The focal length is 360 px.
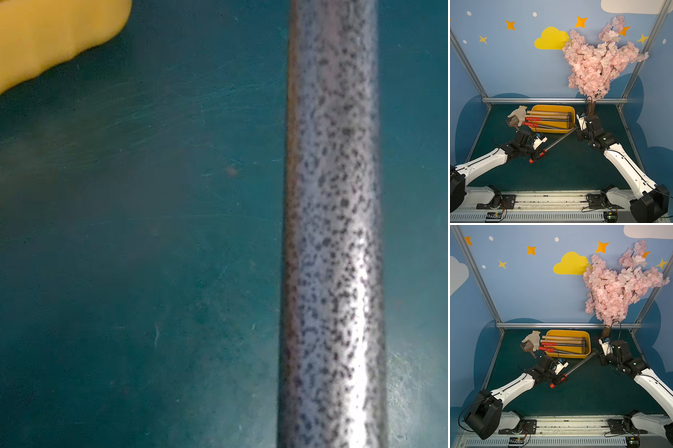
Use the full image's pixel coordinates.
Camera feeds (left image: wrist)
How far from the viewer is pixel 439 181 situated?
28.2 cm

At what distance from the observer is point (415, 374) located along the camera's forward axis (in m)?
0.210

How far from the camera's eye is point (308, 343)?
6.0 centimetres

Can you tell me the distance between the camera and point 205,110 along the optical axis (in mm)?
266

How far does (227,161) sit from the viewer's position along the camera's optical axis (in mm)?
253

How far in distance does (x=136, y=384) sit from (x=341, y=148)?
165 mm

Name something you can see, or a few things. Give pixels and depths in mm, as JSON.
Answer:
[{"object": "speckled grey shaft", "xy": [333, 204], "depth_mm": 66}]

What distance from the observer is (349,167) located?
67mm

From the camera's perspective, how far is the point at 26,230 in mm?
218

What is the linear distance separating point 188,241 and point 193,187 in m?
0.034

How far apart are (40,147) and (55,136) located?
10mm

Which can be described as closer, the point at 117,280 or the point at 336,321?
the point at 336,321

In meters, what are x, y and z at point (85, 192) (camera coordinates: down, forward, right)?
(-0.014, 0.230, -0.070)

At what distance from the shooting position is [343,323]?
0.193 ft

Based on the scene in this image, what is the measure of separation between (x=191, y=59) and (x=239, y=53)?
0.037 meters

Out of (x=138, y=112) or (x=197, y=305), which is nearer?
(x=197, y=305)

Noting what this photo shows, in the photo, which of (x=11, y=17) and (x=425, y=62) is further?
(x=425, y=62)

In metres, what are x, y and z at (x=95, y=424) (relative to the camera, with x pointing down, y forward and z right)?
(0.089, 0.183, -0.058)
